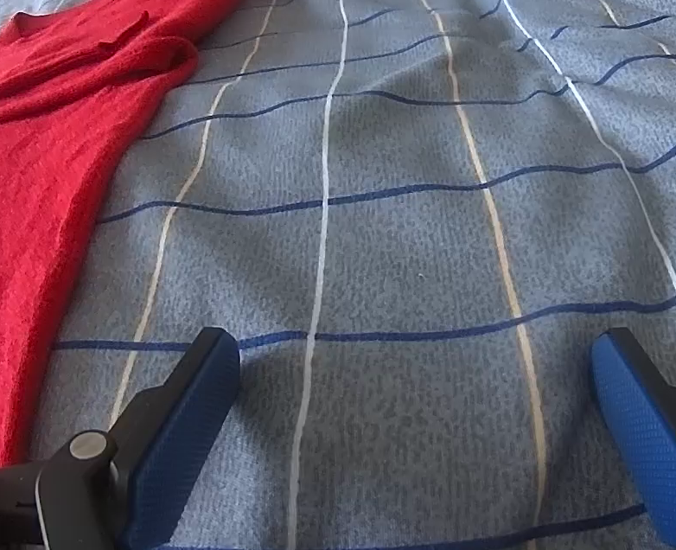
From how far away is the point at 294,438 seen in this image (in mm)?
109

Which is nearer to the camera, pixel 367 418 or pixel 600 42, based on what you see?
pixel 367 418

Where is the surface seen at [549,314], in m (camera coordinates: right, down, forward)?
(0.049, 0.010, 0.118)

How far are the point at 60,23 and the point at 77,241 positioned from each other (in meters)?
0.33

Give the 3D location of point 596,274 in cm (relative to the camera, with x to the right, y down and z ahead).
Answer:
(6.5, 0.1, 12.4)

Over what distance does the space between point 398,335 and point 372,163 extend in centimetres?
6.6

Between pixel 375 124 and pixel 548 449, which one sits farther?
pixel 375 124

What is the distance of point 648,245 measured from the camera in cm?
12.9

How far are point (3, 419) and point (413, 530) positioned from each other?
10.4 centimetres

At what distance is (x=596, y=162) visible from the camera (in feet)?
0.50

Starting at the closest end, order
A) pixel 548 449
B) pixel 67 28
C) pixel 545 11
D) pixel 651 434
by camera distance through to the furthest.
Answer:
pixel 651 434
pixel 548 449
pixel 545 11
pixel 67 28

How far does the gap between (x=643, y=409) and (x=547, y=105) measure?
0.13 meters

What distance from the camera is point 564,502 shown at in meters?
0.09

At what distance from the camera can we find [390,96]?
188 mm

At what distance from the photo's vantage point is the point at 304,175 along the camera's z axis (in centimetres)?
16.8

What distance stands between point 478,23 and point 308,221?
0.518 ft

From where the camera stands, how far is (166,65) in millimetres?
239

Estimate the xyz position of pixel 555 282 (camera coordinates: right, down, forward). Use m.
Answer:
(0.054, 0.003, 0.126)

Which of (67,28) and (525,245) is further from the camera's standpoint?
(67,28)

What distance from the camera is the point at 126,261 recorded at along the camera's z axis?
6.09 inches

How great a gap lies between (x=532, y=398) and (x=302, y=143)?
11.2cm

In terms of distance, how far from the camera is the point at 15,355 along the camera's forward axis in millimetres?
128

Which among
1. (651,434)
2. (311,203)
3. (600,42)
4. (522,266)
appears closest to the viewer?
(651,434)
